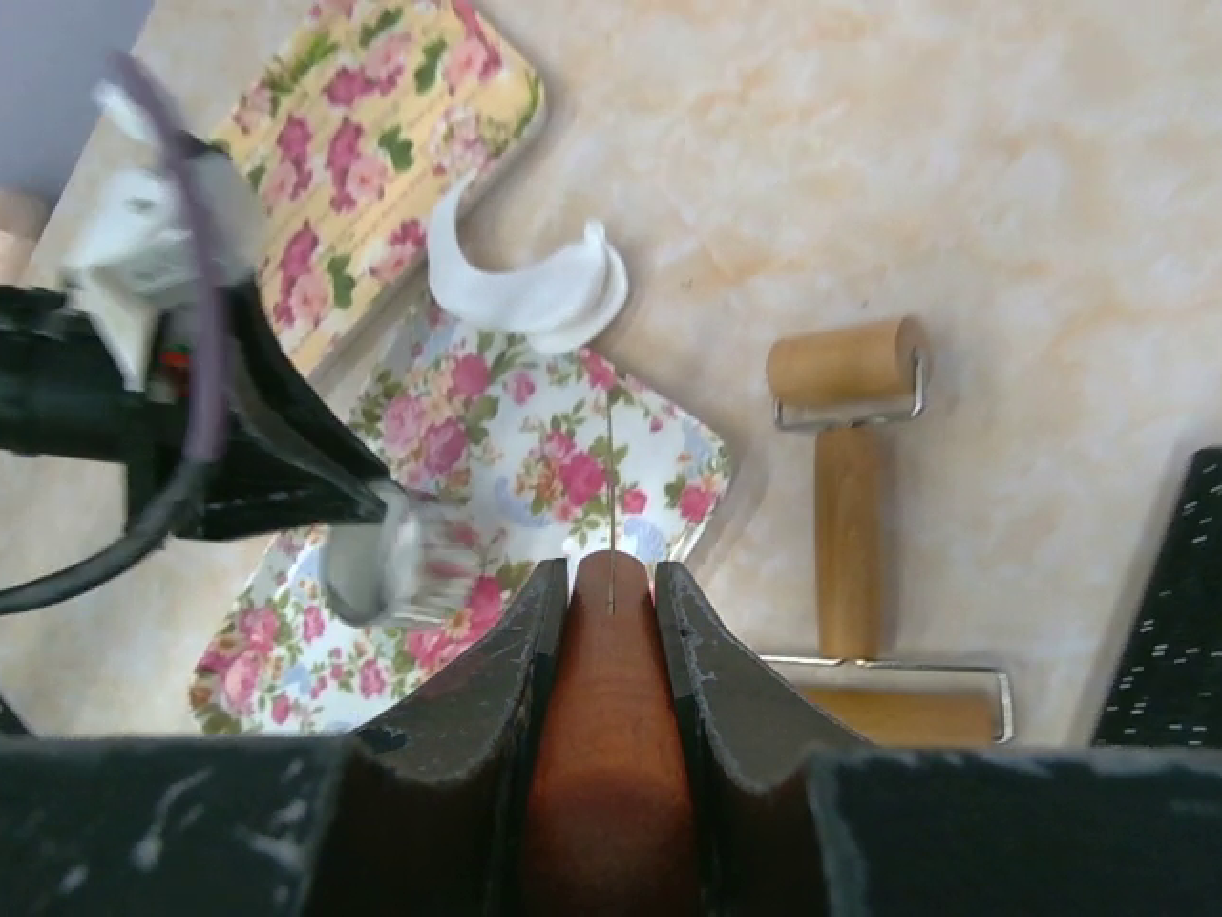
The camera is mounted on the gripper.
To set a sponge in the same half of the image as the brown wooden handle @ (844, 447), should the robot put it in the right or left half? -> right
If the camera had to dodge the yellow floral tray @ (394, 100), which way should it dodge, left or right? -> right
